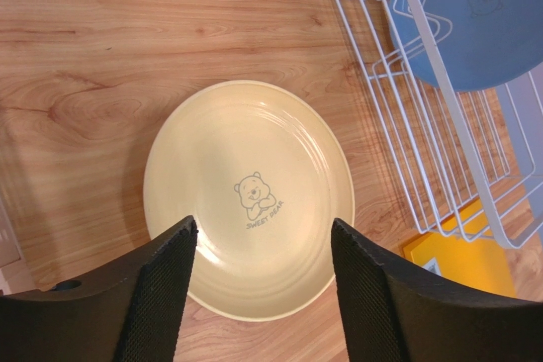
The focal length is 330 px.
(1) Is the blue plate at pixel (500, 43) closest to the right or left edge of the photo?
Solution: Right.
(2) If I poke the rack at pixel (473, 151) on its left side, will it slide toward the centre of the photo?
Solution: No.
